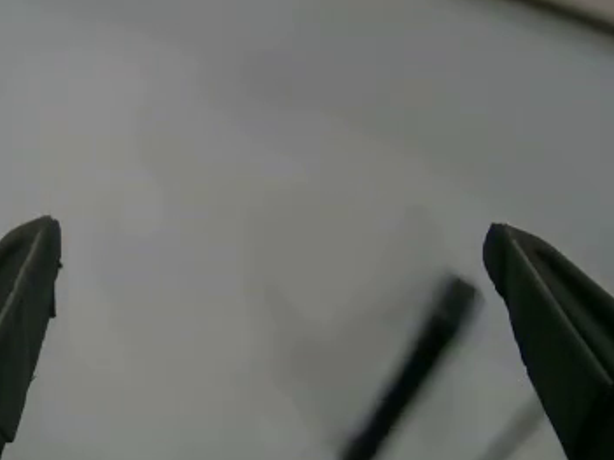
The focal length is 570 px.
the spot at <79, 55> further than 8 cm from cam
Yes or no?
Yes
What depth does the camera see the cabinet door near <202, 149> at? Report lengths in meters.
Roughly 0.208 m
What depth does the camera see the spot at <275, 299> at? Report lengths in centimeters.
Roughly 23.1 cm
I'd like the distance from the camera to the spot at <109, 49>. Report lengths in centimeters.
Roughly 20.0 cm
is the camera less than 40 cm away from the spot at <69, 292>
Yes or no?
Yes
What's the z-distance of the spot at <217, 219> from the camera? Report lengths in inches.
Roughly 8.7 in
